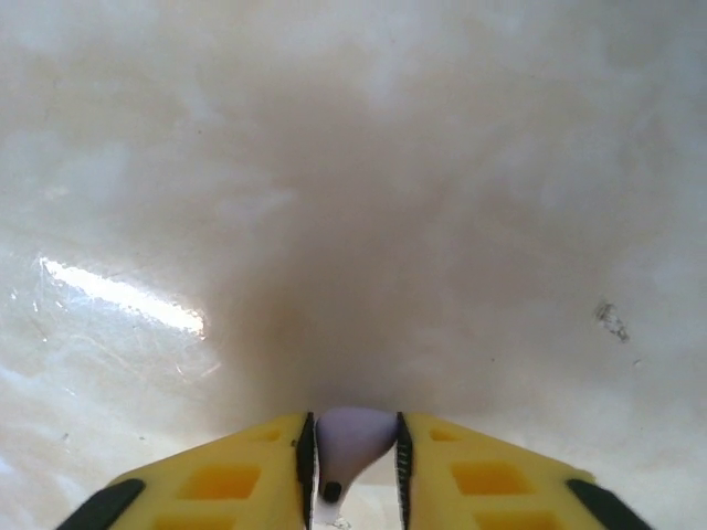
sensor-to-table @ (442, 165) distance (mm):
84
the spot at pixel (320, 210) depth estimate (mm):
85
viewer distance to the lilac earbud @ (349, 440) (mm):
91
